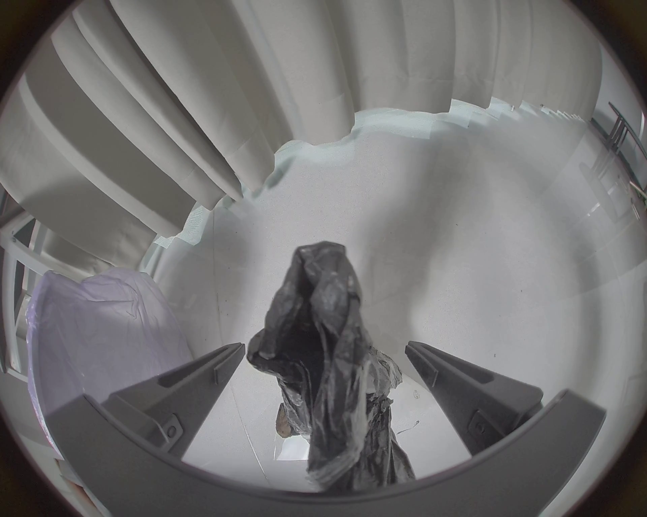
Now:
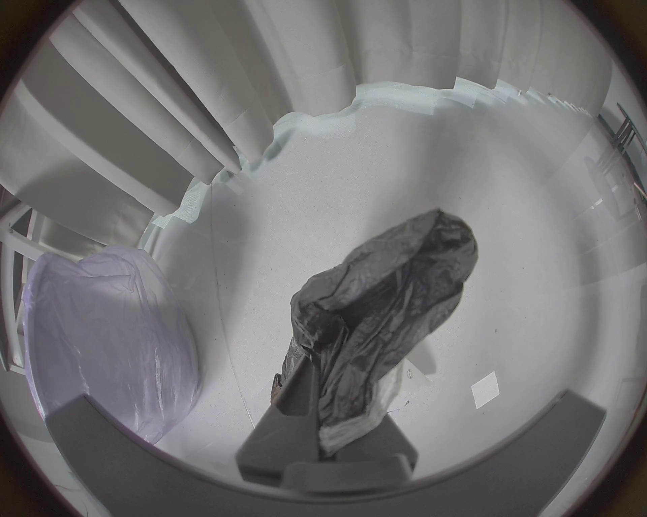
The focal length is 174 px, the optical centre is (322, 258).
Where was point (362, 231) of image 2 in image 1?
[360, 261]
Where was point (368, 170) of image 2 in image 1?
[366, 199]
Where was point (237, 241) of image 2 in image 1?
[238, 268]
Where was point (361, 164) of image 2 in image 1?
[359, 193]
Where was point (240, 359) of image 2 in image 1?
[240, 385]
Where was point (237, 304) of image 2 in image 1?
[237, 330]
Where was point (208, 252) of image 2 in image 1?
[210, 278]
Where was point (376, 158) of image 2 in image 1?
[374, 186]
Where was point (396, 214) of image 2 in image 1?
[394, 243]
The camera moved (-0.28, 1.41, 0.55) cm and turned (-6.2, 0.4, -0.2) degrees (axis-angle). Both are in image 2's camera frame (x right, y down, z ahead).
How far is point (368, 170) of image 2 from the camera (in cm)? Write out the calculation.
Match in image 1: (366, 199)
Lens distortion: too large to triangulate
Depth by eye ~ 24.5 cm
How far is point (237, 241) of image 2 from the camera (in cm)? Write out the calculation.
Match in image 1: (238, 268)
Lens distortion: small
Corrected for the turn = (238, 268) rotated by (6.2, -0.4, 0.2) degrees = (237, 249)
Shift in y = 249 - 241 = 8 px, too small to triangulate
Depth by eye ~ 26.4 cm
